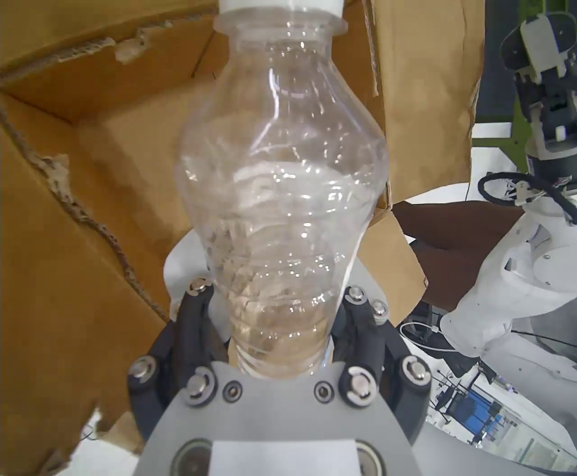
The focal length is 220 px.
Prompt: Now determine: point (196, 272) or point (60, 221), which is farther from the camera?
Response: point (60, 221)

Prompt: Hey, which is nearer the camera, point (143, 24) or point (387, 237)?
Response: point (143, 24)

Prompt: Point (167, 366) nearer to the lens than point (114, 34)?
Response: yes

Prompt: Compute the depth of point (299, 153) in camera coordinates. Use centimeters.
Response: 6.6 centimeters

